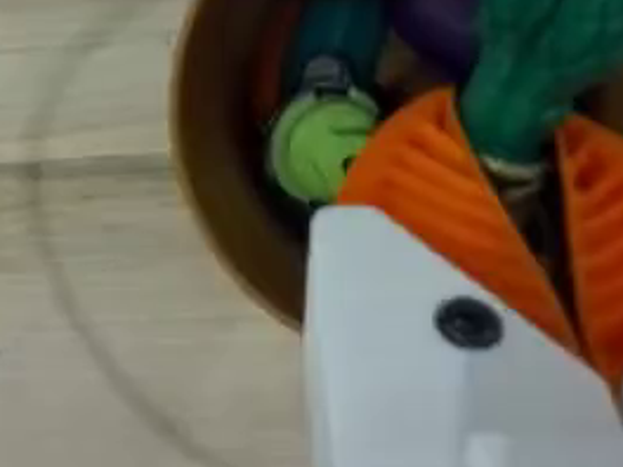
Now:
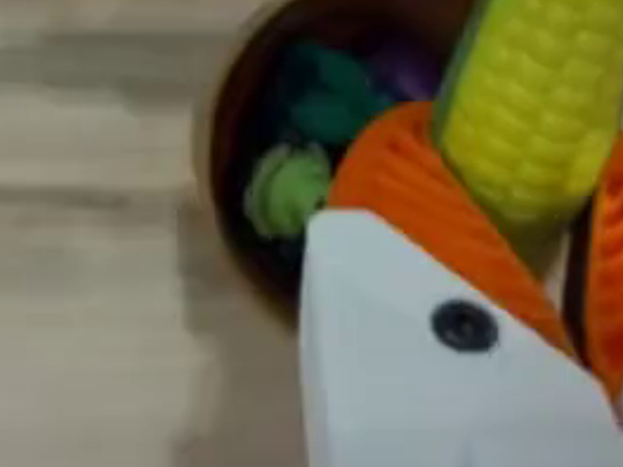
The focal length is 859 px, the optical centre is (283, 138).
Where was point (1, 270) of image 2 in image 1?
[59, 248]
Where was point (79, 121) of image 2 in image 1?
[118, 84]
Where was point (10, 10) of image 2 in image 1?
out of view
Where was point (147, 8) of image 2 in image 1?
out of view
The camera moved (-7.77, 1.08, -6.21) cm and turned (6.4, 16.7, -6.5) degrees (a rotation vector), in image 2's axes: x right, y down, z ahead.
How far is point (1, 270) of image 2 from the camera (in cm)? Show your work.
Same point in image 1: (59, 248)
Lens distortion: small
Corrected for the turn = (59, 248) rotated by (-6.4, -16.7, 6.5) degrees = (-267, 324)
Parallax in x = -267 - 1 = -268 px
Pixels from centre = -267 - 283 = -550 px
Depth = (focal length * move right - pixels from centre * move ahead) / parallax = (859 * (-7.77) - (-550) * (-6.21)) / (-268) = (-6674.43 - 3415.5) / (-268) = -10089.93 / (-268) = 37.6 cm
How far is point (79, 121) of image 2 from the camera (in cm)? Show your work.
Same point in image 1: (118, 84)
Lens distortion: small
Corrected for the turn = (118, 84) rotated by (-6.4, -16.7, 6.5) degrees = (-162, 144)
Parallax in x = -162 - 79 = -241 px
Pixels from centre = -162 - 283 = -445 px
Depth = (focal length * move right - pixels from centre * move ahead) / parallax = (859 * (-7.77) - (-445) * (-6.21)) / (-241) = (-6674.43 - 2763.45) / (-241) = -9437.88 / (-241) = 39.2 cm
